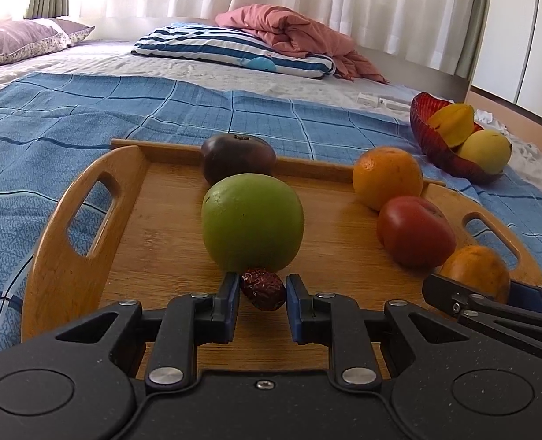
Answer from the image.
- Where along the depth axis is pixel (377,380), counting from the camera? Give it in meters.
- ~0.060 m
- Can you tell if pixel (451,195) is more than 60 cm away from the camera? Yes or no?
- no
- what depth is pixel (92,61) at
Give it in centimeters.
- ~81.4 cm
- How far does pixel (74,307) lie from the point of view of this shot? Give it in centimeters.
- ~13.6 cm
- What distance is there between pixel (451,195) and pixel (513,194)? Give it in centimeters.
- ~24.3 cm
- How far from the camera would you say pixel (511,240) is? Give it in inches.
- ~9.6 in
